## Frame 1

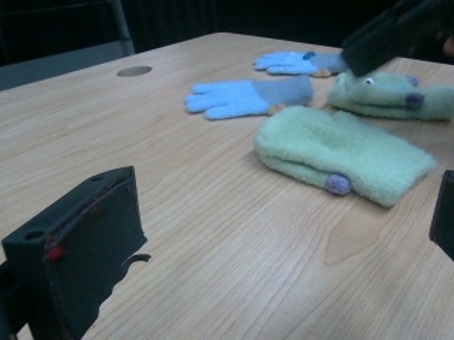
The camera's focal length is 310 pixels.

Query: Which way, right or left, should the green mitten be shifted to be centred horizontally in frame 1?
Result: left
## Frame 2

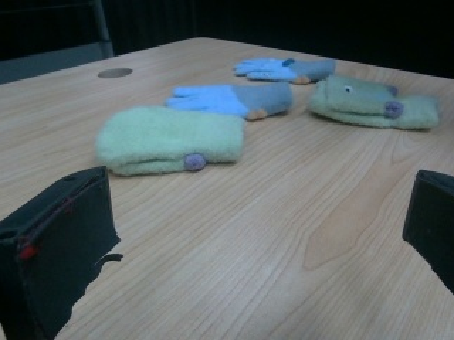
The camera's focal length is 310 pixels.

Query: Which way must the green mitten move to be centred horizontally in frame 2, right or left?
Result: right
